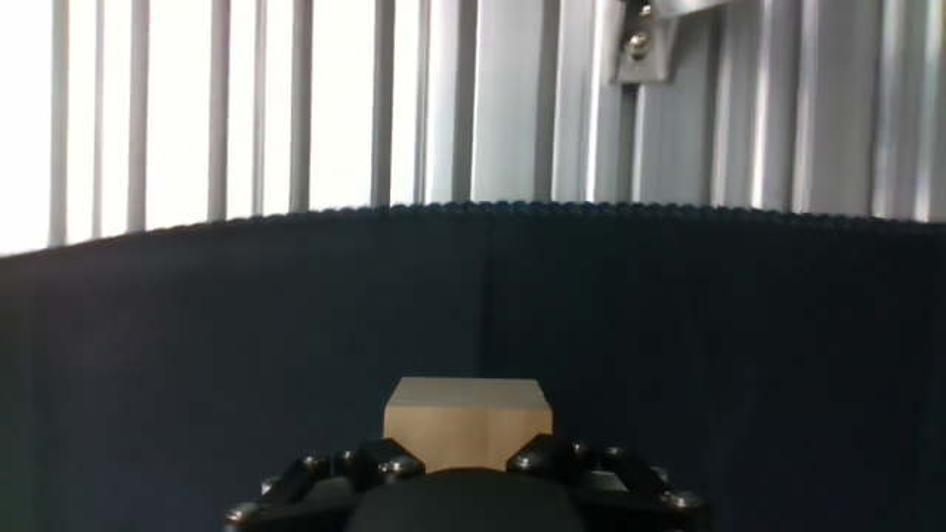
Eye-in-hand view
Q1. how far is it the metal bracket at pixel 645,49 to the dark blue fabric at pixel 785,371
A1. 16.6 cm.

